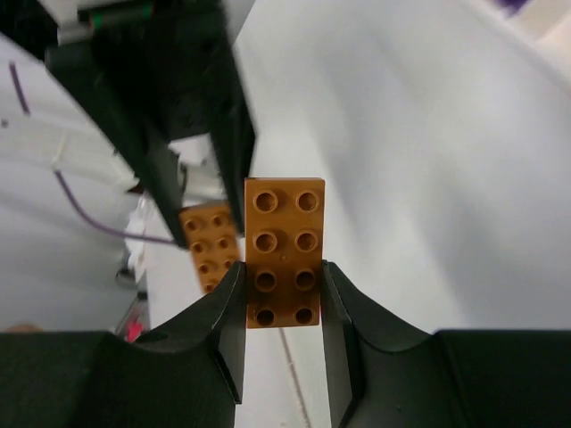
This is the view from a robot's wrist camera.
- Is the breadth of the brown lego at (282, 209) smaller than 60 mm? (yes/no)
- Yes.
